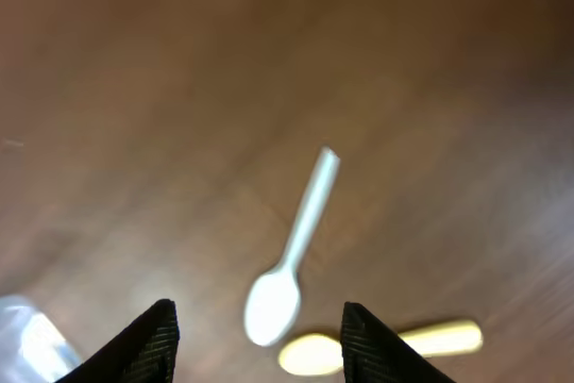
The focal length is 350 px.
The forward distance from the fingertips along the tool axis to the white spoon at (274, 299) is 15.8cm.
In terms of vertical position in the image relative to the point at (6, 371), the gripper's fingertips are further up.
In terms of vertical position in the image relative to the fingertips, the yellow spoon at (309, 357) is further down.
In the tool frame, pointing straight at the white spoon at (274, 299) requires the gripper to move down.
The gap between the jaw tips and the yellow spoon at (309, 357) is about 23.1cm.
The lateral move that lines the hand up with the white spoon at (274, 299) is 1.3cm to the right.
